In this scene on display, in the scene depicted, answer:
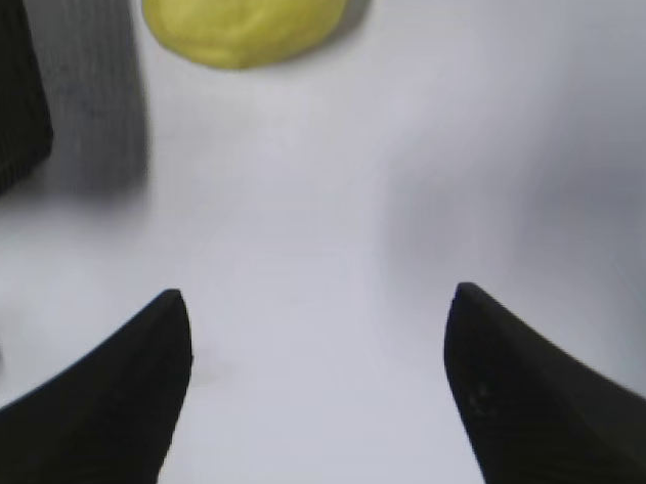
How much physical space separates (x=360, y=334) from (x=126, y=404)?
0.20m

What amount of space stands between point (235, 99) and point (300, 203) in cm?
6.0

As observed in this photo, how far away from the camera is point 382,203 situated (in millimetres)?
247

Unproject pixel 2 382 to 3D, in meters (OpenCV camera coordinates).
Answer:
(-0.208, 0.091, 0.333)

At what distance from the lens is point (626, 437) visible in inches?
2.53

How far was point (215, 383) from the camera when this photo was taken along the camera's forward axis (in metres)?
0.30

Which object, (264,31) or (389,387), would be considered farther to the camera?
(389,387)

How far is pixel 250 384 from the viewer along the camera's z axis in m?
0.30

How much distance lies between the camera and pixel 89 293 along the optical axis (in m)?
0.30

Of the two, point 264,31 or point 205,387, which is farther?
point 205,387

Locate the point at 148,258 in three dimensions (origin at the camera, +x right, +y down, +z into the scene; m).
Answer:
(-0.097, 0.009, 0.283)

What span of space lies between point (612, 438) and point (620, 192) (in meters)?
0.19

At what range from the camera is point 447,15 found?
0.692 ft

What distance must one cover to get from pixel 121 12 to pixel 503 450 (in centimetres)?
24.4

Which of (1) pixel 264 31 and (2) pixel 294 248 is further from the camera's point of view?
(2) pixel 294 248

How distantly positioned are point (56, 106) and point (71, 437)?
23.8 centimetres

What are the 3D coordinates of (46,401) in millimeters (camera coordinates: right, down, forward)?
(-41, 23, 76)

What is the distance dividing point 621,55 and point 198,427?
29.9cm

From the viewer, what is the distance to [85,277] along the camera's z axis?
0.29 m

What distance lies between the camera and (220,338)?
0.29 meters

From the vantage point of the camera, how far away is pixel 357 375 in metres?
0.28
